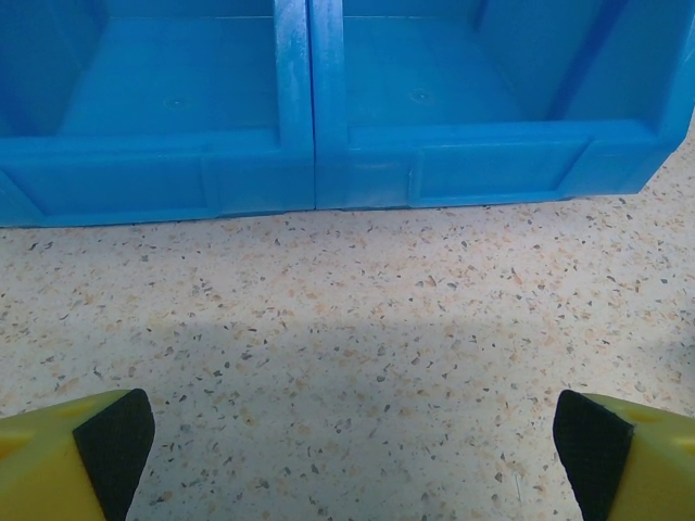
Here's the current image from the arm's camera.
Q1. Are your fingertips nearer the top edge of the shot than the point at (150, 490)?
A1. Yes.

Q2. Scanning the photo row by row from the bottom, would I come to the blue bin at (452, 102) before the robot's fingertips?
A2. No.

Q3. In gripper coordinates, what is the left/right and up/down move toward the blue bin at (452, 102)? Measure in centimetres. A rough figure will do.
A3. Move 6 centimetres to the right and 4 centimetres up.

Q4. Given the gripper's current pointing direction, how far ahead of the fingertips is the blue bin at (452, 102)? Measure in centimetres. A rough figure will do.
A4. The blue bin at (452, 102) is 22 centimetres ahead.

